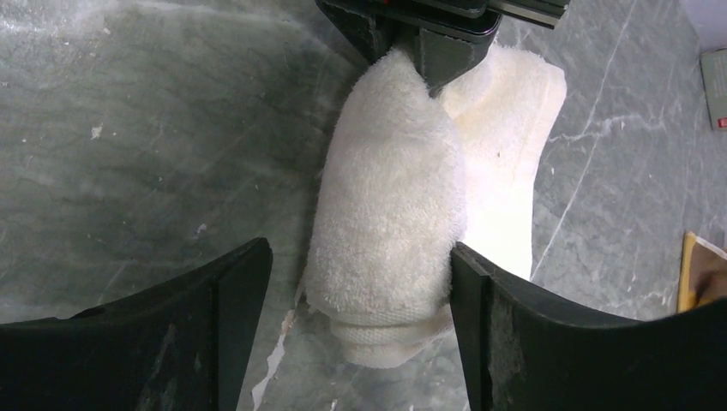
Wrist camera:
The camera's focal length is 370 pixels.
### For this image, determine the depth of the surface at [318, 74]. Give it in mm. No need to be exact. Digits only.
174

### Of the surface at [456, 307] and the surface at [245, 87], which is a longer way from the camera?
surface at [245, 87]

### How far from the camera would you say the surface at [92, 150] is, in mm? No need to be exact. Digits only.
124

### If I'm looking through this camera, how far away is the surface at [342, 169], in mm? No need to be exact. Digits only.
140

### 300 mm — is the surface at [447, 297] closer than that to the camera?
Yes.

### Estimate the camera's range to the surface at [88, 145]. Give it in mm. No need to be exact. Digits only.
124

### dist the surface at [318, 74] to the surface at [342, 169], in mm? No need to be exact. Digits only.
61

